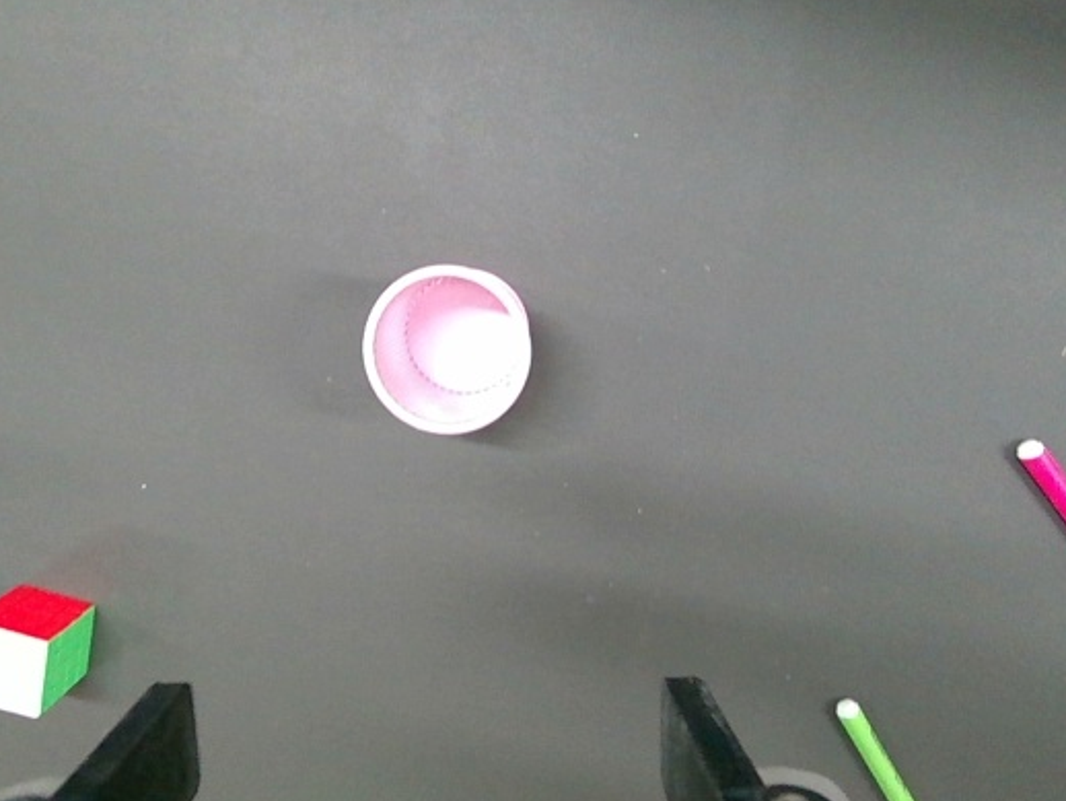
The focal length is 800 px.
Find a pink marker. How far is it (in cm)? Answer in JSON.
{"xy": [1044, 468], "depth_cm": 49.7}
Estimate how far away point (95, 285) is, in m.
0.54
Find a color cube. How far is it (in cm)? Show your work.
Location: (25, 647)
Endpoints: (8, 709), (41, 588)
Span in pixels = sqrt((41 - 8)^2 + (709 - 588)^2) = 125 px
Real span ≈ 8.5 cm
Depth = focal length * real span / span in pixels = 800 * 8.5 / 125 = 54.4 cm
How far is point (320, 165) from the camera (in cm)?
50.5
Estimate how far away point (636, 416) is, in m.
0.52
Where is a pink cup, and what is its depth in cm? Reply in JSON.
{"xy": [445, 349], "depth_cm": 51.9}
